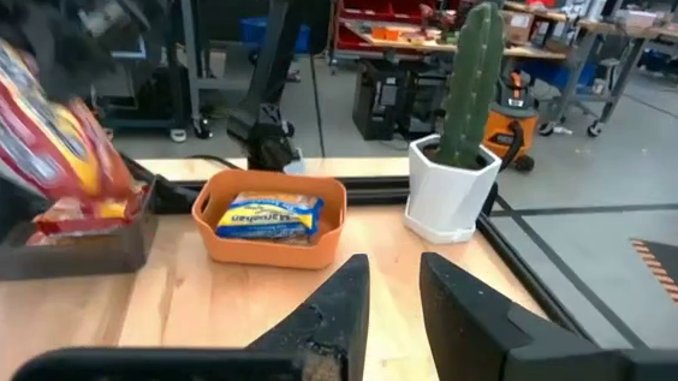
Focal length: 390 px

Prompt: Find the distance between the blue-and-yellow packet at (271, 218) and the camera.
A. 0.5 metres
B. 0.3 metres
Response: A

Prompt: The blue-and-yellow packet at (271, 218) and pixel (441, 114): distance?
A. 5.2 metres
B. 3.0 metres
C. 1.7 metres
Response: B

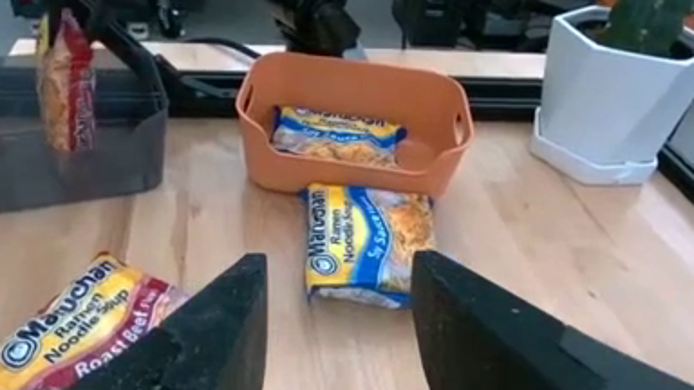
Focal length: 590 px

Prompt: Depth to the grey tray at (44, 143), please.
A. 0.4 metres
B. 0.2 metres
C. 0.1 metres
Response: A

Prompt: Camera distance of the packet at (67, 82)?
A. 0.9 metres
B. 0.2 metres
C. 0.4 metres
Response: C

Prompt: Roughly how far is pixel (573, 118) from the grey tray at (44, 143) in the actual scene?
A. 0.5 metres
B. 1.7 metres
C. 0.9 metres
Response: A

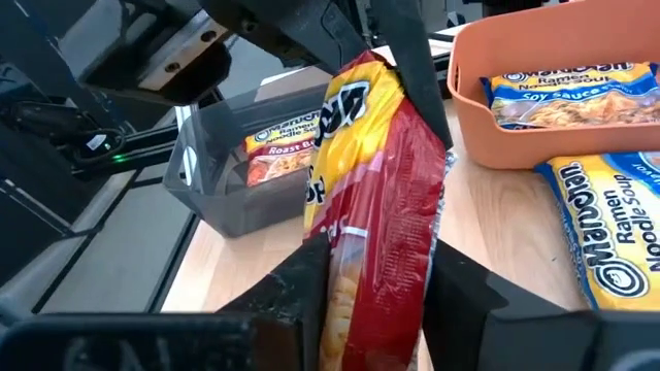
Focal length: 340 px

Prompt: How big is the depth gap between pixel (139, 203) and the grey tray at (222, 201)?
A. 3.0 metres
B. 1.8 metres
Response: B

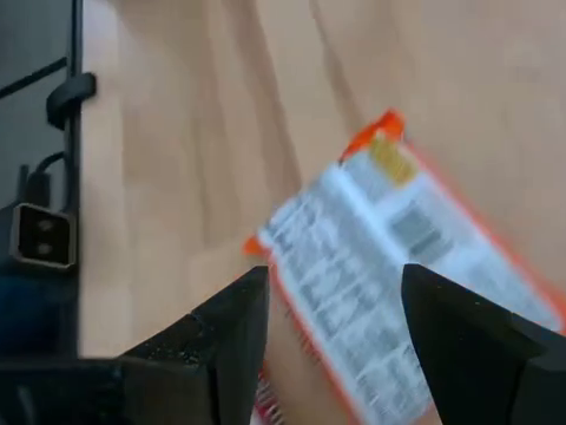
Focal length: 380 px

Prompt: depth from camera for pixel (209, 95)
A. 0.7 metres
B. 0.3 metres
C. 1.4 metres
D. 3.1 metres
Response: B

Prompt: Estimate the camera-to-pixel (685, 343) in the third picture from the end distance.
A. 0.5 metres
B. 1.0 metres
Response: A

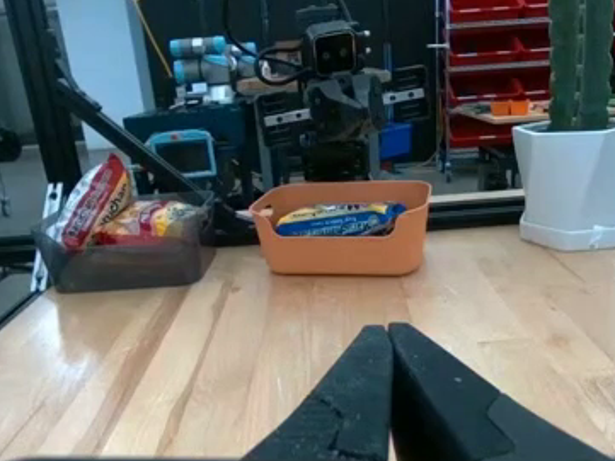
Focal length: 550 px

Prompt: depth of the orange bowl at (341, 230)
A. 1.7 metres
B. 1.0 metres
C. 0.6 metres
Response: C

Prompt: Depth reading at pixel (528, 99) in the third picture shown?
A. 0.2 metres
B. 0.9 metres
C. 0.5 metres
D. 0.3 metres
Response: D

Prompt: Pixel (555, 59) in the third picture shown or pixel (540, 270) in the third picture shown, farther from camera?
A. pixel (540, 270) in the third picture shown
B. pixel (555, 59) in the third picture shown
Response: B

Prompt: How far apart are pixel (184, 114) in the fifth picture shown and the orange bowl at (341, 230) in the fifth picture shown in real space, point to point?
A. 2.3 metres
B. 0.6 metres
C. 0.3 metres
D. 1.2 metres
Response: A

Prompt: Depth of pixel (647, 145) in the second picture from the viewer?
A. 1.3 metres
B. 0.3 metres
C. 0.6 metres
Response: C

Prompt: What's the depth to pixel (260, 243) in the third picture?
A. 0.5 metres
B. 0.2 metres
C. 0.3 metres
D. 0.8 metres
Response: C

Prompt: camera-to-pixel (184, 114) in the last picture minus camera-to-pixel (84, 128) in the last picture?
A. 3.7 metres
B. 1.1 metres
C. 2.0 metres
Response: C

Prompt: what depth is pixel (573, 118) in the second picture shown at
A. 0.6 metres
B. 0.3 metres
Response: A

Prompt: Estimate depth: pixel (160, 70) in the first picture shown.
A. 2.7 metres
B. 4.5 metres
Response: A

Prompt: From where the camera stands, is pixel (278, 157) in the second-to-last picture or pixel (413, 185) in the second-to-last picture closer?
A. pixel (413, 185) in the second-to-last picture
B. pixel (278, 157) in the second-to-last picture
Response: A

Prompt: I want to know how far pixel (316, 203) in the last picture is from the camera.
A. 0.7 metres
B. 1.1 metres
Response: A

